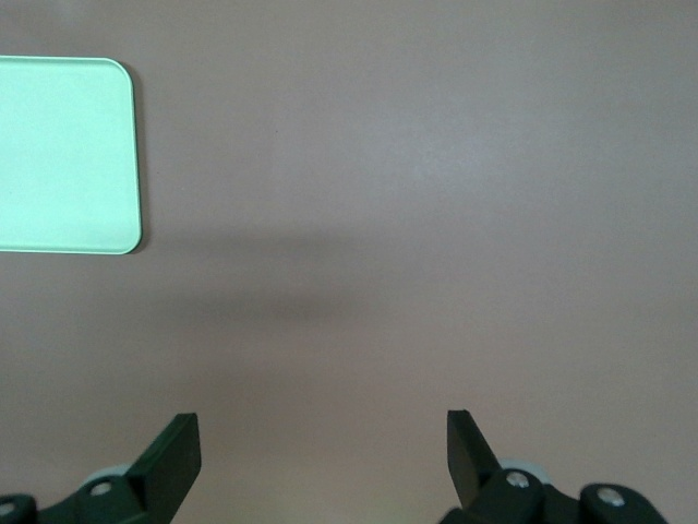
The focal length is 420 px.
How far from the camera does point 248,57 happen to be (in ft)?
1.844

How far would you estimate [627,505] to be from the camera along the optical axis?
0.300ft

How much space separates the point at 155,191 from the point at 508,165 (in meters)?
0.496

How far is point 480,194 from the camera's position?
0.584 m

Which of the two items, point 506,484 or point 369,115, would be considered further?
point 369,115

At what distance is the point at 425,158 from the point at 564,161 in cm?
18.9

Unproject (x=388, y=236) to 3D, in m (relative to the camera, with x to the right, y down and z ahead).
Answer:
(0.052, -0.039, 0.598)

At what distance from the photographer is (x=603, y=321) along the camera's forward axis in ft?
1.998

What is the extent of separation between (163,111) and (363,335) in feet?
1.389

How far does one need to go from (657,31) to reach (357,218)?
45.5 cm

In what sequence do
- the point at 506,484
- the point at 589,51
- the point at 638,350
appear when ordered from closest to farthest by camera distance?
the point at 506,484
the point at 589,51
the point at 638,350

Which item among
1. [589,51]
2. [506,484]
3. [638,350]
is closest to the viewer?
[506,484]

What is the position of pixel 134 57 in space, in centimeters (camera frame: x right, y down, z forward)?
(-29.4, -28.0, 56.6)

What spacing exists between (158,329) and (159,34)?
414 millimetres

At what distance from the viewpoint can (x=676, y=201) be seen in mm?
576

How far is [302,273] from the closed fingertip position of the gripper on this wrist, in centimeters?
45.4

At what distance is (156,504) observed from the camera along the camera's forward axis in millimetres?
117

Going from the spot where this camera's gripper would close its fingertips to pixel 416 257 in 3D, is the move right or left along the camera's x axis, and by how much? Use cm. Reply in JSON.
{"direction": "right", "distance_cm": 10.2}

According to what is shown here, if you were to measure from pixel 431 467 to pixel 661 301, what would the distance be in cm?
42.0

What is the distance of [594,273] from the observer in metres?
0.597

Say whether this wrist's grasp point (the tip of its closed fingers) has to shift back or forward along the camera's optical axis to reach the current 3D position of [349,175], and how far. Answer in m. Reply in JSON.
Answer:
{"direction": "forward", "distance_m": 0.421}

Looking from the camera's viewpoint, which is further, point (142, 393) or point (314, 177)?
point (142, 393)

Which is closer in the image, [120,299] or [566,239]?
[566,239]

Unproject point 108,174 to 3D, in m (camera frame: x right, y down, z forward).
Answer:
(-0.344, -0.127, 0.592)

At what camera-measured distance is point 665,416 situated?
0.632 meters

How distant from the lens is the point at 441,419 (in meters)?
0.645

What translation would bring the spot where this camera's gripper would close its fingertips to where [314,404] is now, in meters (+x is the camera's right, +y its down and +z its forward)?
(-0.046, 0.156, 0.484)
